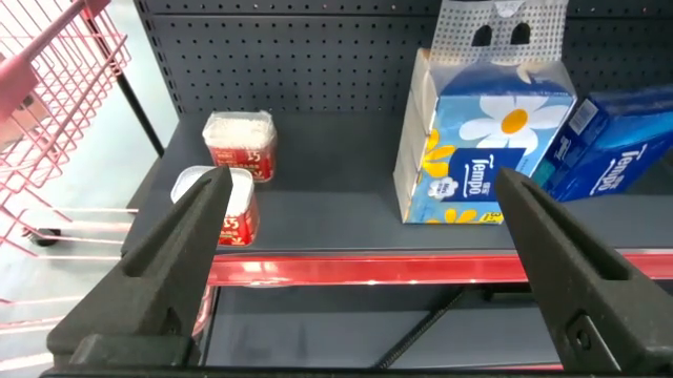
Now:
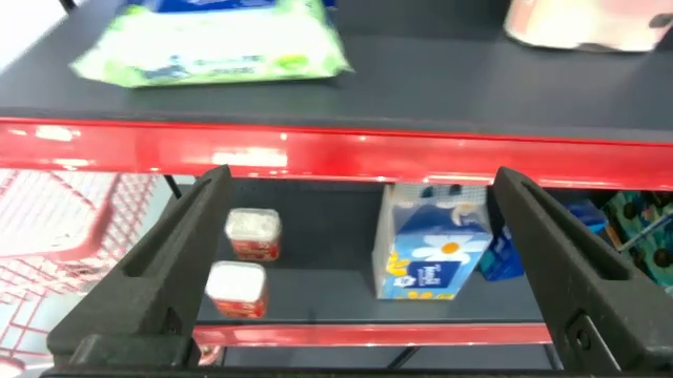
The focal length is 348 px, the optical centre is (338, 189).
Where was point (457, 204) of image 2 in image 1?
[523, 59]
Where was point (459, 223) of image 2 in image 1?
[528, 80]
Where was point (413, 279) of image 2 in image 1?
[455, 185]
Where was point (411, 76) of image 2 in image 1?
out of view
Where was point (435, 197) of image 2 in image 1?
[492, 47]
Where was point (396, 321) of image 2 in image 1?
[430, 250]
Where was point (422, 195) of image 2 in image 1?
[473, 42]
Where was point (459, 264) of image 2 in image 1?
[521, 153]
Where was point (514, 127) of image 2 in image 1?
out of view
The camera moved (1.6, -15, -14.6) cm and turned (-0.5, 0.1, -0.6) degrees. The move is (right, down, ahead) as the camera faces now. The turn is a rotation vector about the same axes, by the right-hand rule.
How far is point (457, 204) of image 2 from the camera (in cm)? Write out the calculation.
In image 1: (523, 59)
Lens distortion: small
With the camera's turn undone = (523, 59) rotated by (0.5, -0.1, 0.6) degrees = (524, 58)
Disparity in y = 58 - 204 = -146 px
Pixels from centre = 58 - 189 = -131 px
Depth = (focal length * move down - pixels from centre * move ahead) / disparity = (348 * (-15) - (-131) * (-14.6)) / (-146) = (-5220 - 1912.6) / (-146) = -7132.6 / (-146) = 48.9 cm
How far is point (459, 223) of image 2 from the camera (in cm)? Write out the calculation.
In image 1: (528, 80)
Lens distortion: small
With the camera's turn undone = (528, 80) rotated by (0.5, -0.1, 0.6) degrees = (529, 79)
Disparity in y = 79 - 223 = -144 px
Pixels from centre = 79 - 189 = -110 px
Depth = (focal length * move down - pixels from centre * move ahead) / disparity = (348 * (-15) - (-110) * (-14.6)) / (-144) = (-5220 - 1606) / (-144) = -6826 / (-144) = 47.4 cm
